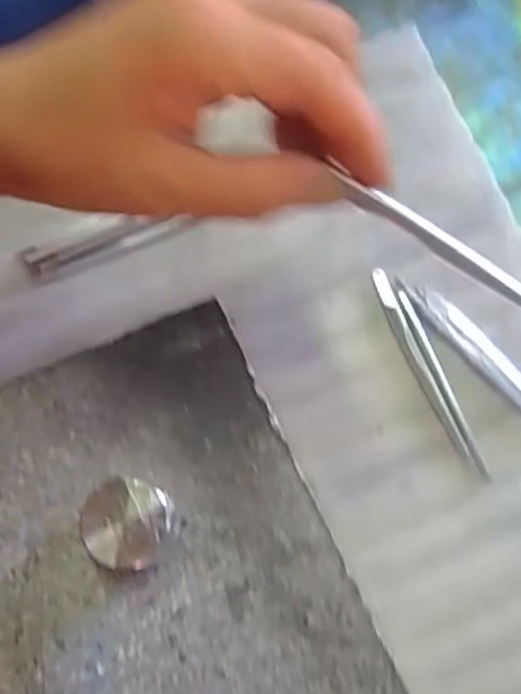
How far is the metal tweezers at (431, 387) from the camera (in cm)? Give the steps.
Edge pixels: (377, 269), (482, 478)
True size parallel to the image plane ≈ 11.9 cm
Size in pixels = sqrt((482 - 377)^2 + (478 - 269)^2) = 234 px
Focal length ≈ 720 px
Depth = focal length * true size / size in pixels = 720 * 11.9 / 234 = 36.6 cm
